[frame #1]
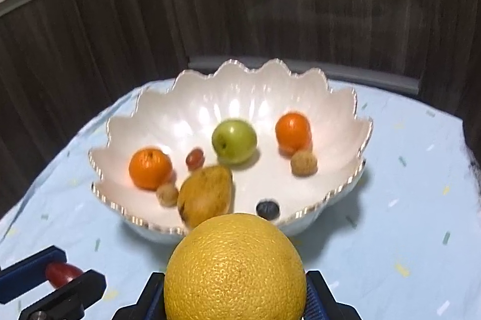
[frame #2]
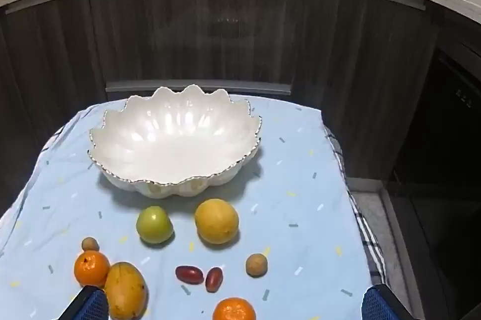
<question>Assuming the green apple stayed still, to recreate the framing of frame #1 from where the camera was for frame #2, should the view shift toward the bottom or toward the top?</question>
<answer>toward the bottom</answer>
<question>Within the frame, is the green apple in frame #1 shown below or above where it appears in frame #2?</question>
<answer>above</answer>
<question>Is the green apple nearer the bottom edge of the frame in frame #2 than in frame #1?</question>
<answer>yes</answer>
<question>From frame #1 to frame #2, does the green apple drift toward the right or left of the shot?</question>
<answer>left</answer>
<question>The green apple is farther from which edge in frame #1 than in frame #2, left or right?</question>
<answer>left</answer>
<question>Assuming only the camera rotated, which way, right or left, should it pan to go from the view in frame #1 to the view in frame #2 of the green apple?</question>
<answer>right</answer>
